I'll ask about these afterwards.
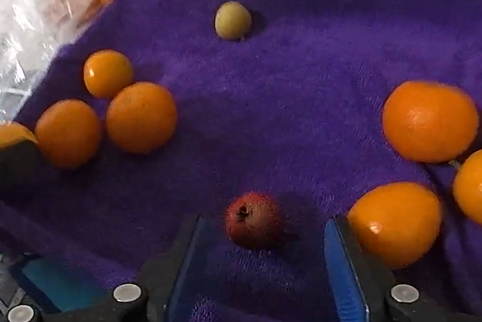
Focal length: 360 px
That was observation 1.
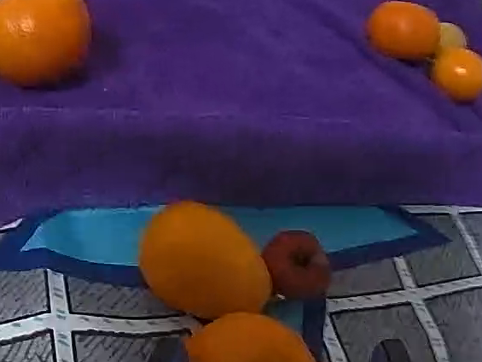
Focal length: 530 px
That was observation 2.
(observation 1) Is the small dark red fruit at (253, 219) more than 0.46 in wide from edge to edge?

yes

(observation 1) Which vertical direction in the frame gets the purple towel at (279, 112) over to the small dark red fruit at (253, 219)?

down

